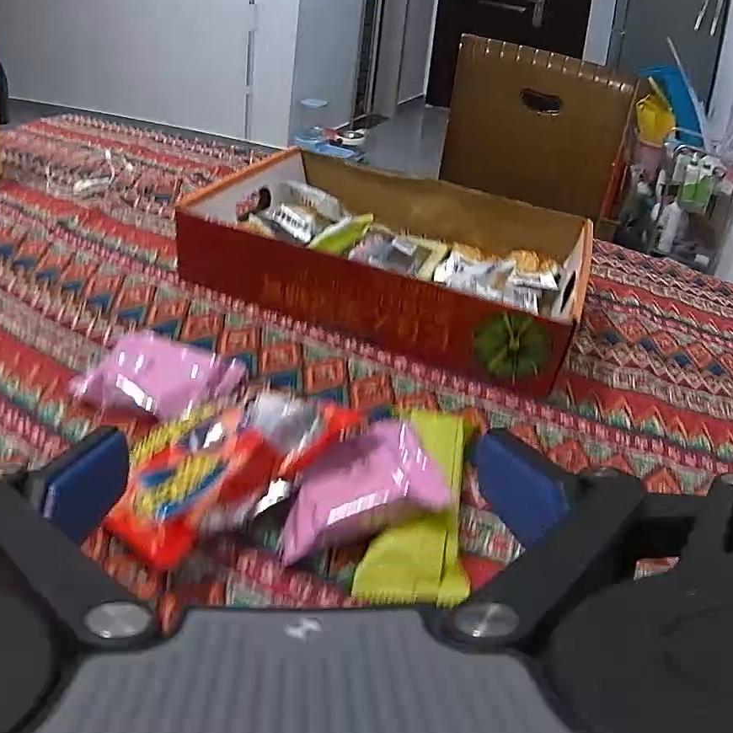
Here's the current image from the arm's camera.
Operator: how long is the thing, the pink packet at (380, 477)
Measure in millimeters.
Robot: 76 millimeters
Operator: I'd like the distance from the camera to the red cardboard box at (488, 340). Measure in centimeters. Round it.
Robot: 43 centimeters
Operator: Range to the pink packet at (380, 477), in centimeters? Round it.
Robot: 31 centimeters
